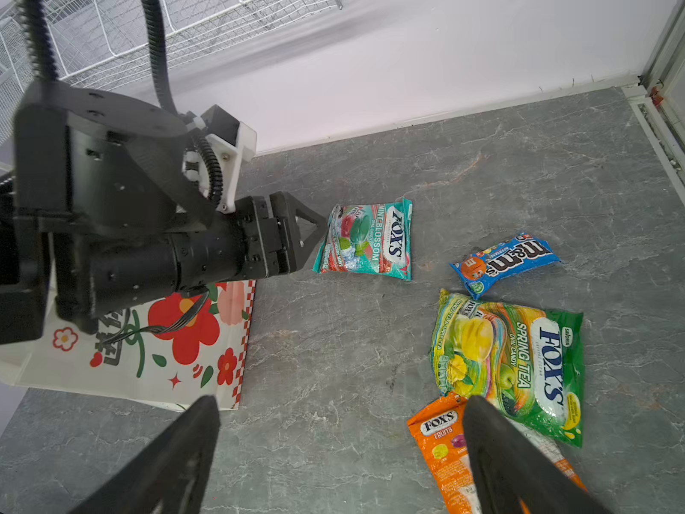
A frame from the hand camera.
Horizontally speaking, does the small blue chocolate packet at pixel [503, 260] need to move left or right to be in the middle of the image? Left
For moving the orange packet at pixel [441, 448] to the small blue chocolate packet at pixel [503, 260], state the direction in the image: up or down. Up
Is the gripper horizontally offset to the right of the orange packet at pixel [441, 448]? No
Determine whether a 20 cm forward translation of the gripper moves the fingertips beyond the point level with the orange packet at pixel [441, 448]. Yes
